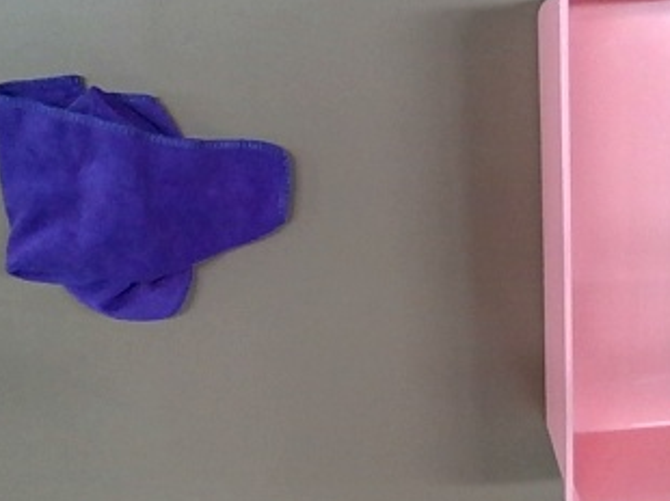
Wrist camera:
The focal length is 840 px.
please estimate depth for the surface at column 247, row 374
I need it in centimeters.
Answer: It's about 59.1 centimeters away.
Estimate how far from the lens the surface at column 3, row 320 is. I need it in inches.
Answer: About 23.1 inches from the camera.
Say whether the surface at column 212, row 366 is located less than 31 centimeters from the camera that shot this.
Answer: no
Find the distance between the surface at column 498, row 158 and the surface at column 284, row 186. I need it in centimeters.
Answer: About 14.1 centimeters.
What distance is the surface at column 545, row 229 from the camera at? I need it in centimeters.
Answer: 55.1 centimeters, roughly.
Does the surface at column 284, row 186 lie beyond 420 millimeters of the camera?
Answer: yes
